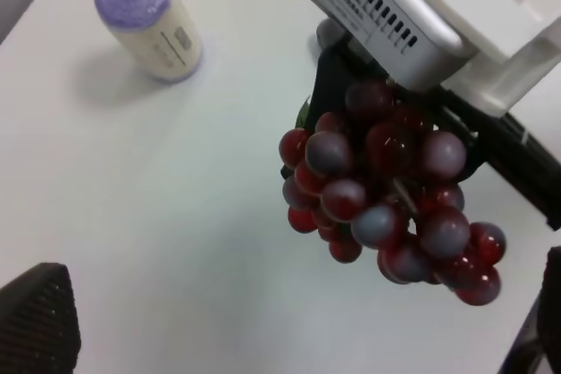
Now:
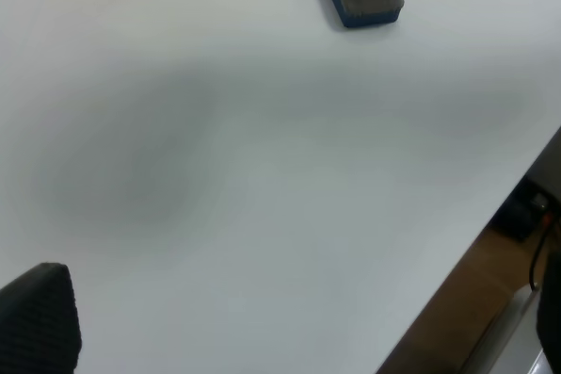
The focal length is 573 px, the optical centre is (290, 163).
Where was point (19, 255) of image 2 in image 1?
out of view
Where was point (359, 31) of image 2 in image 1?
hidden
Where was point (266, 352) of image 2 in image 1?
out of view
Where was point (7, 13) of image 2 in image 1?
[57, 196]
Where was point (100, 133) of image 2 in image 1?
[174, 314]
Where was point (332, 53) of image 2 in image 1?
hidden
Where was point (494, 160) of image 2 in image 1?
[524, 269]
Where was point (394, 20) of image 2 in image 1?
hidden
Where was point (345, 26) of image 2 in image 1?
hidden
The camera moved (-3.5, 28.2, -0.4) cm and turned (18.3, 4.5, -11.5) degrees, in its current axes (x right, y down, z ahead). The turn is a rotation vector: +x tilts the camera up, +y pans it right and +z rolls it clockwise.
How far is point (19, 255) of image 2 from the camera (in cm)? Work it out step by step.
Same point in image 1: out of view, so can't triangulate
Estimated depth ≈ 38.1 cm
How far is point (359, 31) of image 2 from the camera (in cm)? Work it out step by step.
Same point in image 1: hidden, so can't triangulate
Estimated depth ≈ 53.0 cm
